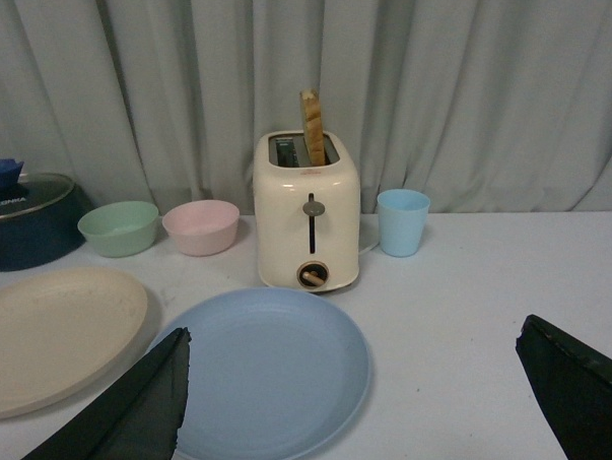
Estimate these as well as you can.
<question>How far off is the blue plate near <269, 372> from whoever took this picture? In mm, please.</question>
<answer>416 mm</answer>
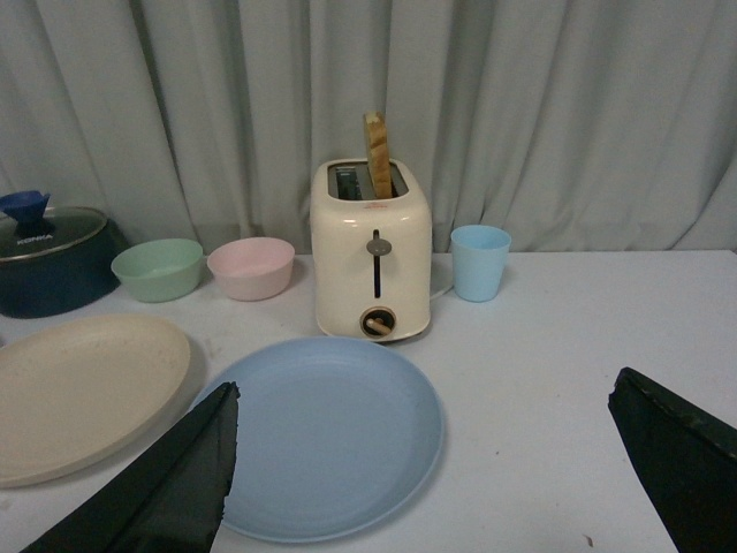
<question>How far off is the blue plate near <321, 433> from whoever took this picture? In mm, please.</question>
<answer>419 mm</answer>
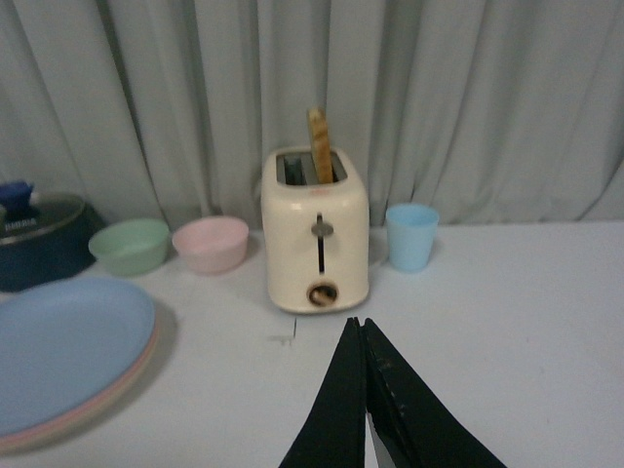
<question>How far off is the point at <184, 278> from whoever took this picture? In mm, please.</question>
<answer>595 mm</answer>
